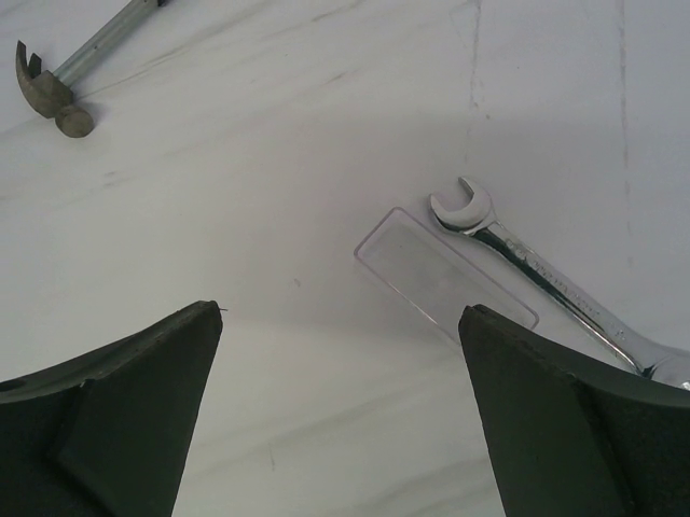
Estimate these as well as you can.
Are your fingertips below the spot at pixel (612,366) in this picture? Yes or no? No.
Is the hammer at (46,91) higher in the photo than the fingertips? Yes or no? Yes.
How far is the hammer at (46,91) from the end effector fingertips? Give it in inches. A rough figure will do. From the fingertips, the distance to the hammer at (46,91) comes to 10 in.
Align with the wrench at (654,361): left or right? The side of the gripper that the wrench at (654,361) is on is the right.
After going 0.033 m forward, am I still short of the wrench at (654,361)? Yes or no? No.
